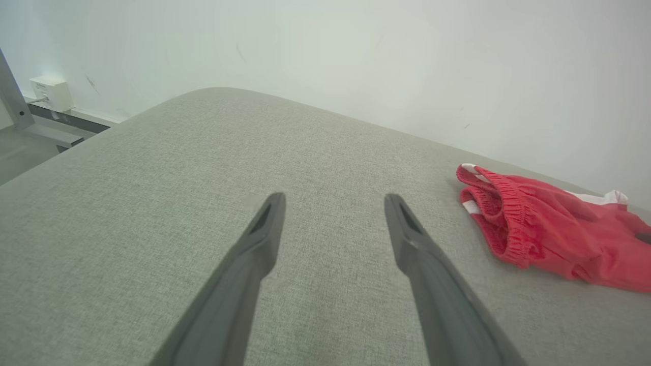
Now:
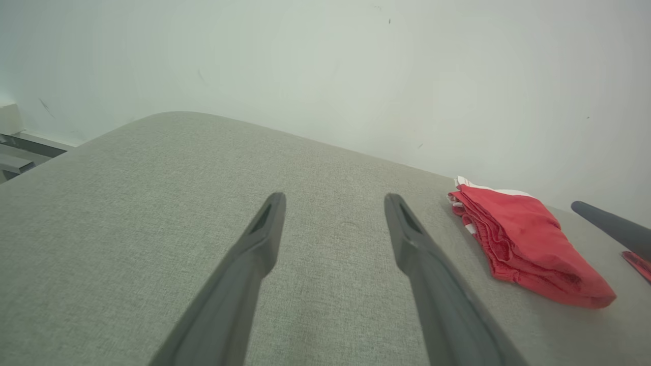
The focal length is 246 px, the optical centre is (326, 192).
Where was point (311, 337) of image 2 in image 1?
[368, 325]
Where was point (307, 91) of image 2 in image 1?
[348, 65]
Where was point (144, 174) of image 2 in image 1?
[190, 148]
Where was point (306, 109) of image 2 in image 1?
[345, 84]
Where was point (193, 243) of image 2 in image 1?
[243, 220]
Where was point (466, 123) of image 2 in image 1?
[523, 102]
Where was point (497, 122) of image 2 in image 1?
[558, 101]
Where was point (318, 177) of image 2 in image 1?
[364, 156]
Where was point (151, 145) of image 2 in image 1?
[195, 120]
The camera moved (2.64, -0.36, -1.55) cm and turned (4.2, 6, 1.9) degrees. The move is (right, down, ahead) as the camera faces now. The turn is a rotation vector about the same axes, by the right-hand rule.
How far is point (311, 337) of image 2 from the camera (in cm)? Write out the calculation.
Match in image 1: (368, 325)
Lens distortion: small
Corrected for the turn = (368, 325) rotated by (-4.2, -6, -1.9) degrees = (348, 346)
Parallax in x = 348 - 311 = 37 px
Pixels from centre = 348 - 326 = 22 px
Depth = (focal length * move right - pixels from centre * move ahead) / parallax = (246 * 2.64 - 22 * (-1.55)) / 37 = (649.44 - (-34.1)) / 37 = 683.54 / 37 = 18.5 cm
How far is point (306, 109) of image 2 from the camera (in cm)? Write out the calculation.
Match in image 1: (345, 84)
Lens distortion: small
Corrected for the turn = (345, 84) rotated by (-4.2, -6, -1.9) degrees = (316, 105)
Parallax in x = 316 - 306 = 10 px
Pixels from centre = 316 - 326 = -10 px
Depth = (focal length * move right - pixels from centre * move ahead) / parallax = (246 * 2.64 - (-10) * (-1.55)) / 10 = (649.44 - 15.5) / 10 = 633.94 / 10 = 63.4 cm
